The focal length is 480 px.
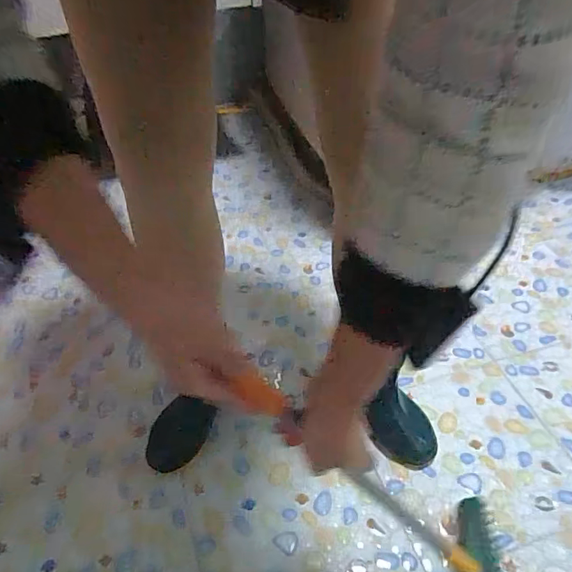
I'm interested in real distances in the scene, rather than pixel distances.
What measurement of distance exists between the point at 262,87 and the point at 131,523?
4.028ft

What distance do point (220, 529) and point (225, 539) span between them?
0.64 inches

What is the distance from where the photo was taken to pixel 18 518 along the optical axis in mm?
667

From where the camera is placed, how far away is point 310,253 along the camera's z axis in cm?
113.3

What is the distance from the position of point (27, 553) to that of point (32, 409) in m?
0.263

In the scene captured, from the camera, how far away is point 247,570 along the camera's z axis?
619 mm

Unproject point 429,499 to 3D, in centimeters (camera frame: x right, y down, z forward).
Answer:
(22.0, 33.7, 70.0)

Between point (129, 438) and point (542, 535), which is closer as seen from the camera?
point (542, 535)

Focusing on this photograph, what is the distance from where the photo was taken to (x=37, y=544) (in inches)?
25.06

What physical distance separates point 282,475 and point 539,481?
40.2 centimetres

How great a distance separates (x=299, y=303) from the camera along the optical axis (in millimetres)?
1028

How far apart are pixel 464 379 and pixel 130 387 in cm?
61.8

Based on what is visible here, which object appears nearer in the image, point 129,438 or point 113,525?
point 113,525

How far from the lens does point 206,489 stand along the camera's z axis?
2.313 ft

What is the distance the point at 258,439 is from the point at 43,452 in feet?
1.204

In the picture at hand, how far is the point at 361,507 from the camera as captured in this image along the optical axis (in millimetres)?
691

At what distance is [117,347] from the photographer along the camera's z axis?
0.925 metres

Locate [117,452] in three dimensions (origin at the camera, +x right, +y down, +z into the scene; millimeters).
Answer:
(-291, 290, 763)

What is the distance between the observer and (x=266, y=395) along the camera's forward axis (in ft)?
2.791

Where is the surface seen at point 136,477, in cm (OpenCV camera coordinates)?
(-24.9, 32.0, 72.6)
